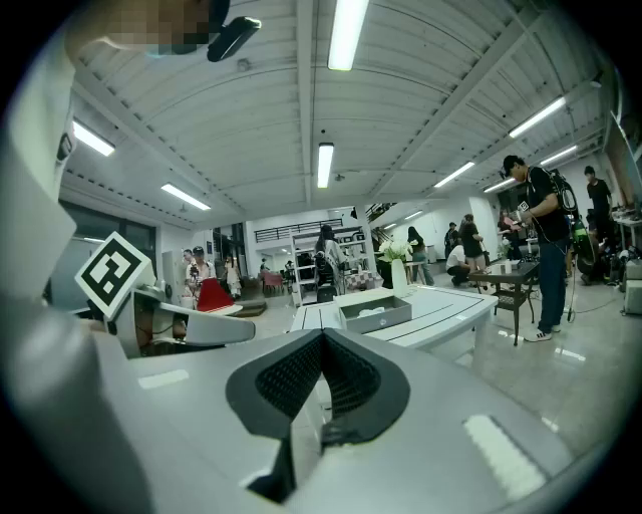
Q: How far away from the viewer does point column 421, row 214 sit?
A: Approximately 4.36 m.
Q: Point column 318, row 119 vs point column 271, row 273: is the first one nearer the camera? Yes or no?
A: Yes.
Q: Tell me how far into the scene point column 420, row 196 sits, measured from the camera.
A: Approximately 4.02 m.
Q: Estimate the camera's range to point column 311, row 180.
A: Approximately 3.05 m.
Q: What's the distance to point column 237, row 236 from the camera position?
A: Approximately 4.24 m.
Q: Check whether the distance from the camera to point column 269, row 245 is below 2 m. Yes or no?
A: No.
